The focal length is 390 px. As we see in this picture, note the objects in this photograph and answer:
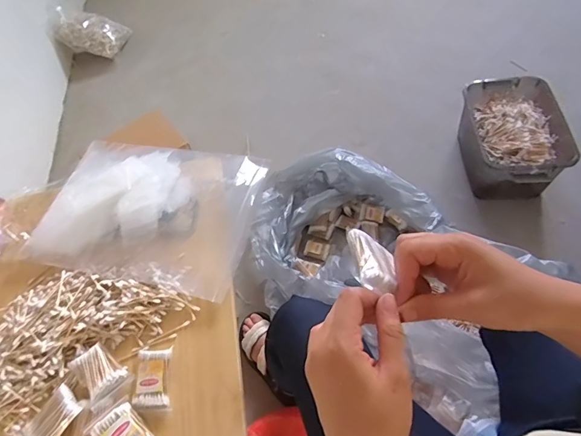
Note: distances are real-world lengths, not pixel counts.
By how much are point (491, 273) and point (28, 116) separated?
1969 millimetres

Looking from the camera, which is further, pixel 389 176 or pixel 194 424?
pixel 389 176

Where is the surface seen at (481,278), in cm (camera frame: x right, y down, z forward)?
(14.4, 4.5, 29.3)

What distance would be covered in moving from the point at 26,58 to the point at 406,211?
171.4cm

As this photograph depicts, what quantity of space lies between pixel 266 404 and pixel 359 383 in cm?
80.2

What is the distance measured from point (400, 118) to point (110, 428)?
122.8 centimetres

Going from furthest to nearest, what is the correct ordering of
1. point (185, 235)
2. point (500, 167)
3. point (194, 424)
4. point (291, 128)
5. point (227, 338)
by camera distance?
point (291, 128) → point (500, 167) → point (185, 235) → point (227, 338) → point (194, 424)

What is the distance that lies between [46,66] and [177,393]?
178.5 cm

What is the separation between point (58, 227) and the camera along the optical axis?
696mm

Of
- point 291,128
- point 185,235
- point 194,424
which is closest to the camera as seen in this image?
point 194,424

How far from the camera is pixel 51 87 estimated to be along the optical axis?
1.763 metres

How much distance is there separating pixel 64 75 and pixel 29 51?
0.168 meters

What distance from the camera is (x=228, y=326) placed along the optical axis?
59.0 cm

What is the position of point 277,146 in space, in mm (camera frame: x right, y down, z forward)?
(-50, -276, 1498)

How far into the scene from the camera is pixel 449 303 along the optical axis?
29.5 centimetres

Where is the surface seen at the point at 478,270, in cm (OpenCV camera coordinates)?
(14.2, 3.9, 29.4)

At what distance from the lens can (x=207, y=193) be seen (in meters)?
0.698

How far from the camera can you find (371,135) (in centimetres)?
144.8

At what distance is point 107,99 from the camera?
167.7 centimetres

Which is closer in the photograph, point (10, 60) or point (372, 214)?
point (372, 214)

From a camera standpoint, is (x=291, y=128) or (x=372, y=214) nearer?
(x=372, y=214)

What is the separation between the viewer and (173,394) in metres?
0.545

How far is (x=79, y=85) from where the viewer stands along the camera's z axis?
1.835 m
